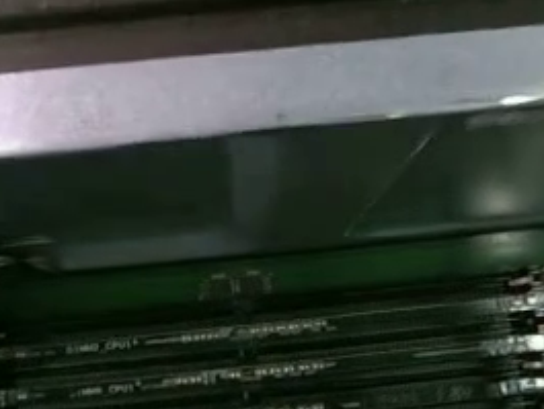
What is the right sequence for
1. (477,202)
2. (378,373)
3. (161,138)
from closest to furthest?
(161,138)
(477,202)
(378,373)

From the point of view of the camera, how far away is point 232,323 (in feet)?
0.681

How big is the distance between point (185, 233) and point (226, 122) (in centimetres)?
12.4

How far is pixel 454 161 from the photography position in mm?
134

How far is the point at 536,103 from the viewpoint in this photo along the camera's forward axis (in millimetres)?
65

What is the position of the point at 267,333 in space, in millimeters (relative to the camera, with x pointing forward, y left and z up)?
(208, 1, -33)

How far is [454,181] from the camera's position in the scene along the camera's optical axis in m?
0.153

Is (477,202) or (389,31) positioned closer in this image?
(389,31)

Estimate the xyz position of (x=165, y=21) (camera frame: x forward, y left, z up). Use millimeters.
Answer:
(64, 8, 15)

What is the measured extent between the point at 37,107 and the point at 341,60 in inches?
0.95

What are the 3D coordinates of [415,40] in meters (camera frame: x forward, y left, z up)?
(0.065, -0.011, 0.013)

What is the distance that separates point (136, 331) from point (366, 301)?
0.059m

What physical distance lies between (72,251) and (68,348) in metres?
0.026

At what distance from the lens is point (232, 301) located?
0.209 m

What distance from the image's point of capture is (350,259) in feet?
0.698

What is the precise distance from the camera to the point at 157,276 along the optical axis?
0.204m

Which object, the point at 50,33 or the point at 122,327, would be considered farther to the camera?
the point at 122,327

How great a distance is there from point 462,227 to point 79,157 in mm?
153

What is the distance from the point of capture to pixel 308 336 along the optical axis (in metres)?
0.208

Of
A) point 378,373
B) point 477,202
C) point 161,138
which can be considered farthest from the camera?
point 378,373

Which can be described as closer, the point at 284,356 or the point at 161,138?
the point at 161,138

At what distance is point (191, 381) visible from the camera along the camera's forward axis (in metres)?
0.205
